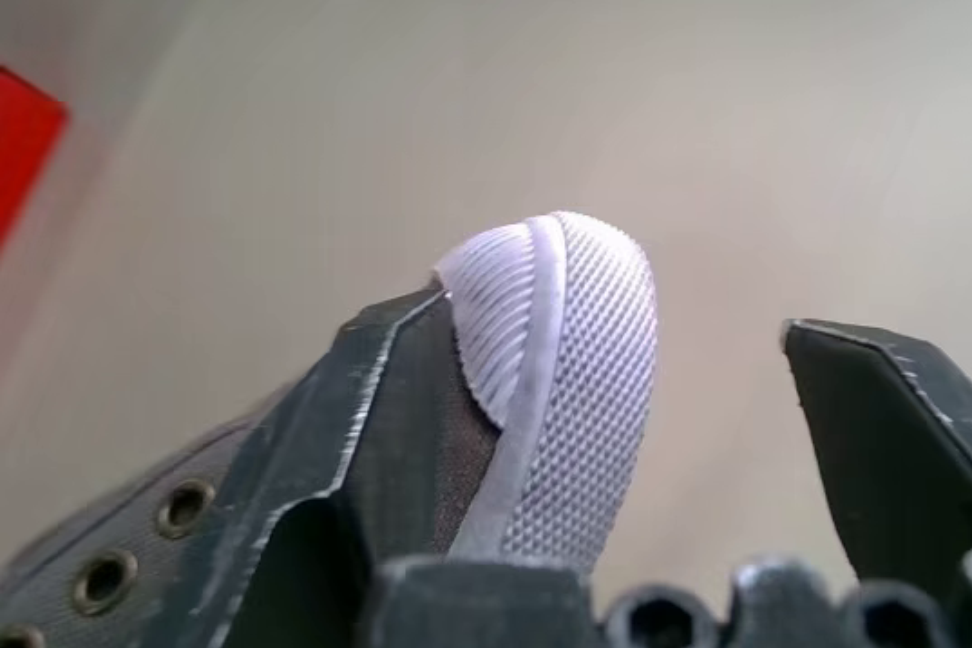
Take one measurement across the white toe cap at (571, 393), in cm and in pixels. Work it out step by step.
Actual span ≈ 2.6 cm
Endpoints: (473, 398), (650, 390)
Span in pixels = sqrt((650 - 473)^2 + (398 - 390)^2) = 177 px
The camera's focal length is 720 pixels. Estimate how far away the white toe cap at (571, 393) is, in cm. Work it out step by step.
Distance = focal length * actual span / span in pixels = 720 * 2.6 / 177 = 10.6 cm
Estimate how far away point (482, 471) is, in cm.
9.7
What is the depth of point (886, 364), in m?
0.075
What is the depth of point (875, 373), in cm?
7.6
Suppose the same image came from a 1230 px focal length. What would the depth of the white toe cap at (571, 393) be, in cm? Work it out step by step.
Distance = focal length * actual span / span in pixels = 1230 * 2.6 / 177 = 18.1 cm
